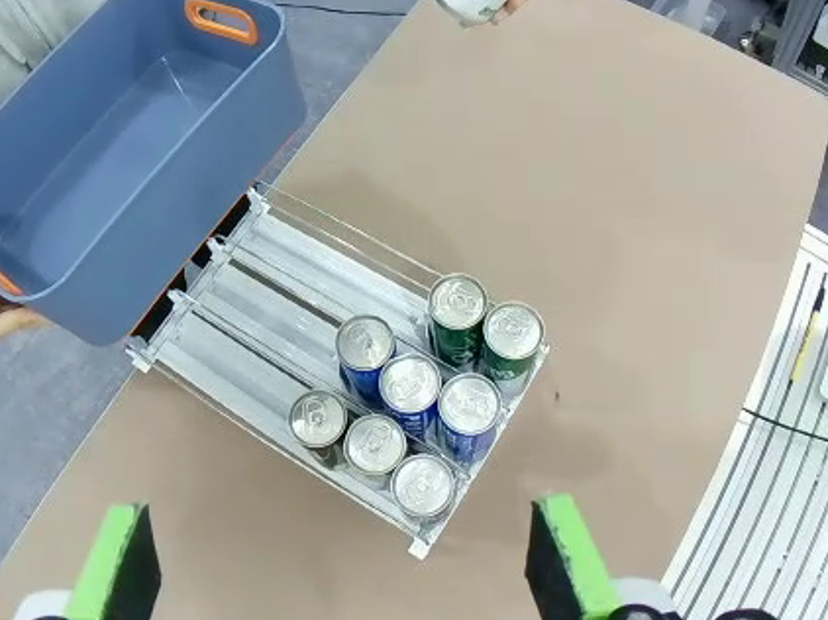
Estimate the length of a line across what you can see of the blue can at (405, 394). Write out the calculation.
True span ≈ 4.5 cm
Edge pixels: (382, 391), (436, 399)
Span in the image = √((436 - 382)² + (399 - 391)²) = 55 px
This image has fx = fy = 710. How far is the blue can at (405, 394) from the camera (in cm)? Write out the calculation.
Distance from the camera = focal length · true span / span in the image = 710 · 4.5 / 55 = 58.1 cm
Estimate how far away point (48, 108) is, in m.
0.584
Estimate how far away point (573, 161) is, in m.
0.802
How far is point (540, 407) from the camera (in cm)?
69.5
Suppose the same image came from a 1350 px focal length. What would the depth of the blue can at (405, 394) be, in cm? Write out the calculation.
Distance from the camera = focal length · true span / span in the image = 1350 · 4.5 / 55 = 110.5 cm
